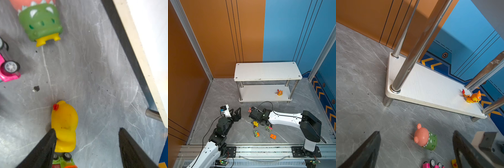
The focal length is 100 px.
- Is the yellow figurine at 64,124 leftwards compared to the claw? Return JSON.
- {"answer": true}
- Range to the yellow figurine at 64,124? [millimetres] Return JSON.
- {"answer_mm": 123}
